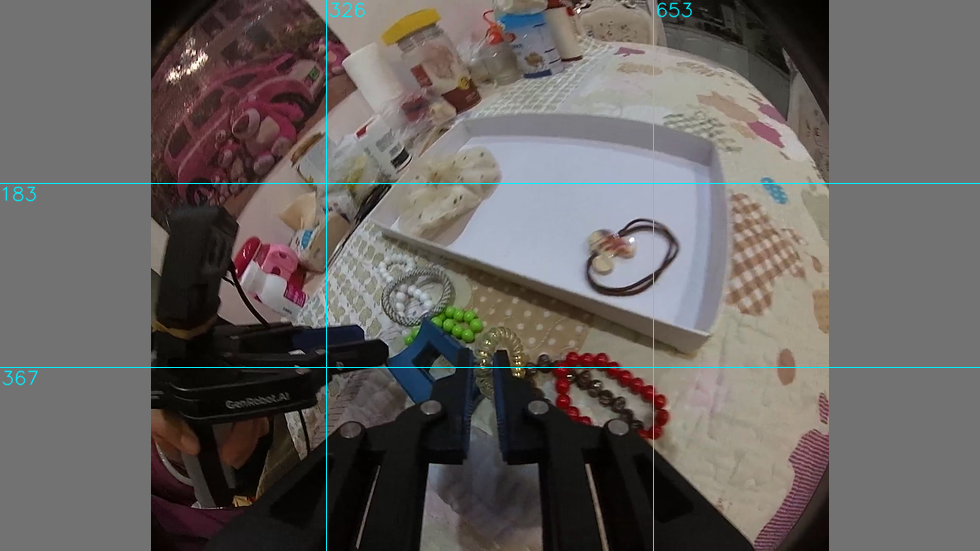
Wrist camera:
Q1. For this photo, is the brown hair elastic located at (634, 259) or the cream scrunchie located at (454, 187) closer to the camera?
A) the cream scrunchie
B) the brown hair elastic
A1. B) the brown hair elastic

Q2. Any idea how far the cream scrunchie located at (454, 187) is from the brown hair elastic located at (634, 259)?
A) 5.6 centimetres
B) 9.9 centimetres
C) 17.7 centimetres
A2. C) 17.7 centimetres

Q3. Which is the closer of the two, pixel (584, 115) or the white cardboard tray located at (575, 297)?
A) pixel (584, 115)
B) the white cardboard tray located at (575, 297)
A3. B) the white cardboard tray located at (575, 297)

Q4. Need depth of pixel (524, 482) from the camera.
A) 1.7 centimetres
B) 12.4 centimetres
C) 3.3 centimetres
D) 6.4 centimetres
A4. B) 12.4 centimetres

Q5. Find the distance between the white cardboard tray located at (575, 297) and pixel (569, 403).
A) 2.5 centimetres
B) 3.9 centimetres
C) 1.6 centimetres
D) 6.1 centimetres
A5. D) 6.1 centimetres

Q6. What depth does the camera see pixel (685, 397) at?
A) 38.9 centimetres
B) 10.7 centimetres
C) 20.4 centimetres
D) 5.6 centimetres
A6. B) 10.7 centimetres

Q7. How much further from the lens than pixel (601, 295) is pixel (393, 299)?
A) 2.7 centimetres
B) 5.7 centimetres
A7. B) 5.7 centimetres

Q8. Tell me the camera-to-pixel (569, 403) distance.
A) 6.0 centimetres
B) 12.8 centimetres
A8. B) 12.8 centimetres

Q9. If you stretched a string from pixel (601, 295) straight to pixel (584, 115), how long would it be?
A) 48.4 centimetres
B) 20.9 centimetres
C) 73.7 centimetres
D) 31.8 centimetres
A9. B) 20.9 centimetres

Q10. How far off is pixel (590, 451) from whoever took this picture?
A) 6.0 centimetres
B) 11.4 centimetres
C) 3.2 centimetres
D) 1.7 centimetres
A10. A) 6.0 centimetres

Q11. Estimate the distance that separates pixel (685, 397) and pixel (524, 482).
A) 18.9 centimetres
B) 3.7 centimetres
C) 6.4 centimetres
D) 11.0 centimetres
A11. D) 11.0 centimetres

